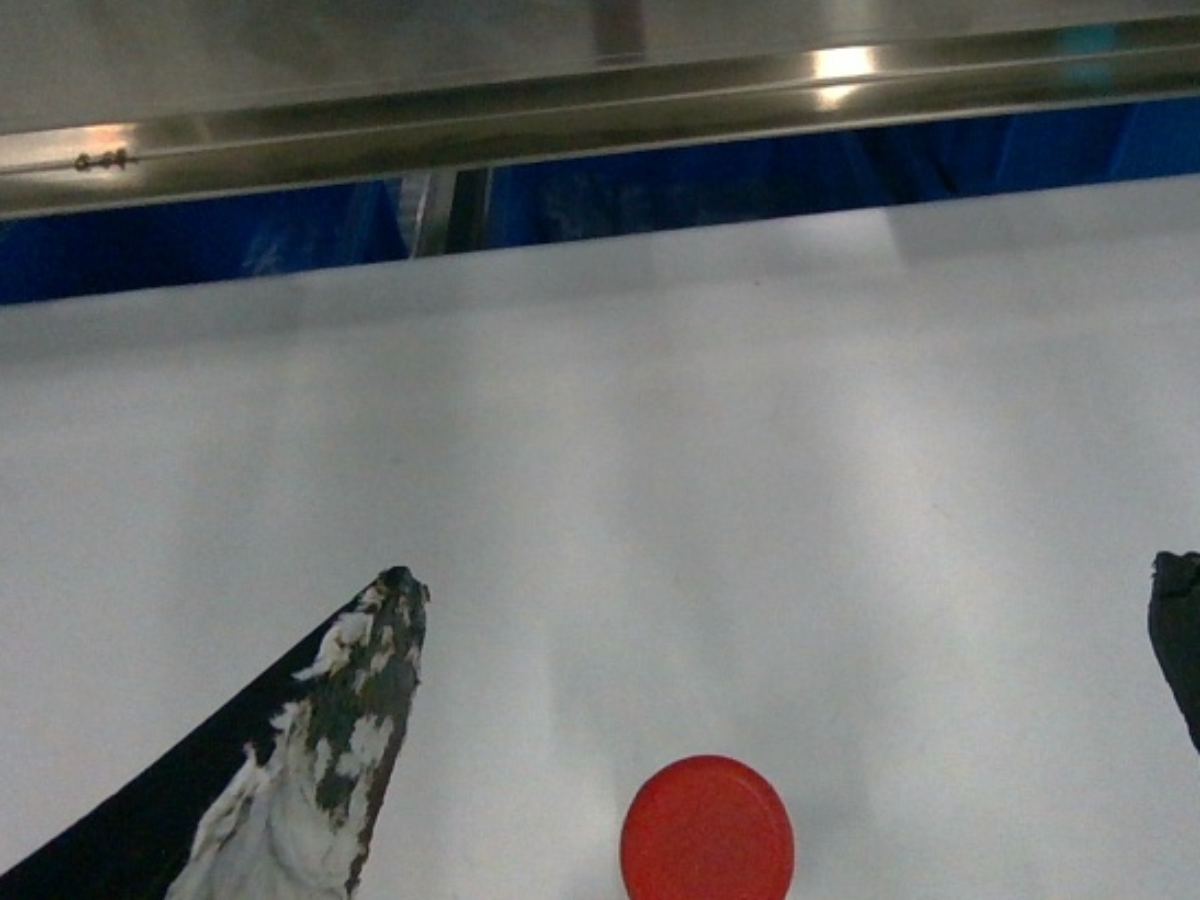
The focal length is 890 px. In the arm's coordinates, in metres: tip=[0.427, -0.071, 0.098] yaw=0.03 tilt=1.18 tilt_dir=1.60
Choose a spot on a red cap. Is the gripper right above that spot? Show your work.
Red cap: pixel (709, 833)
Spot straight below the gripper: (773, 811)
Gap right in the image ≈ -0.014 m
Gap up in the image ≈ -0.004 m
Image right, in the arm's axes = (cos(yaw), sin(yaw)) = (cos(0.03), sin(0.03)) = (1.000, 0.030)
Image up, in the arm's axes = (-sin(yaw), cos(yaw)) = (-0.030, 1.000)
Move = gap right × image right + gap up × image up = -0.014 × (1.000, 0.030) + (-0.004) × (-0.030, 1.000) = (-0.014, -0.004) m
Goal = tip + move = (0.427, -0.071) + (-0.014, -0.004) = (0.413, -0.075) m
Distance to move = √((-0.014)² + (-0.004)²) = 0.015 m
Lined up (within 0.02 m)? 0.015 < 0.02, so yes
